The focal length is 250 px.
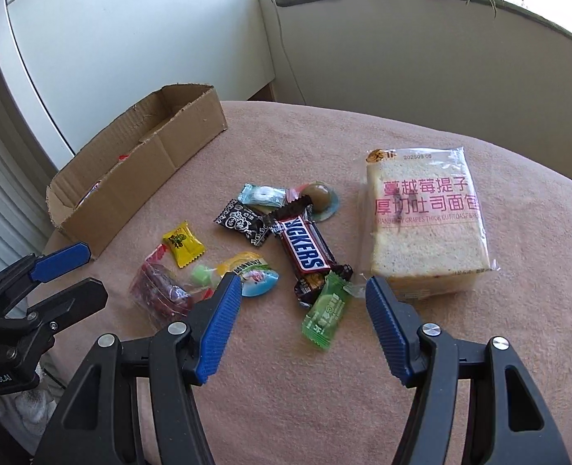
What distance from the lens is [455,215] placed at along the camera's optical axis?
138 mm

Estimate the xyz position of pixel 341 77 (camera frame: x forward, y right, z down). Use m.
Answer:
(0.596, 0.149, -0.426)

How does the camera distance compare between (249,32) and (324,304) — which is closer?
(324,304)

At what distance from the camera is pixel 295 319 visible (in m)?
0.163

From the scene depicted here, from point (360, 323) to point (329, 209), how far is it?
0.317ft

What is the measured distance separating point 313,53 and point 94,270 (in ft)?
2.307

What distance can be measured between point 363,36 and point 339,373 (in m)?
0.683

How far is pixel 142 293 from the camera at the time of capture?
161 mm

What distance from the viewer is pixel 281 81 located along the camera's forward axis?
27.74 inches

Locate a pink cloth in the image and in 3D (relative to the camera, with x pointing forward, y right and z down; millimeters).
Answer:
[355, 407], at (121, 39, 106)

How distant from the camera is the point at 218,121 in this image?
1.000 ft

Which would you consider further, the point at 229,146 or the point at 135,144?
the point at 135,144

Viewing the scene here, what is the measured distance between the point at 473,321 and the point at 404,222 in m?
0.087

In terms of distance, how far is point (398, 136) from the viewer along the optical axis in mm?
247

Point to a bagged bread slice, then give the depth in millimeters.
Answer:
(424, 222), 146 millimeters

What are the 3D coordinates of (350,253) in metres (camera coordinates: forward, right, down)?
(0.185, 0.048, 0.016)

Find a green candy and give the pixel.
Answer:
(326,312)

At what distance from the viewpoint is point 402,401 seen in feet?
0.379

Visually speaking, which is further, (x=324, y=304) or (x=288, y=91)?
(x=288, y=91)

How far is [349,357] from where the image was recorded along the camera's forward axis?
0.463ft
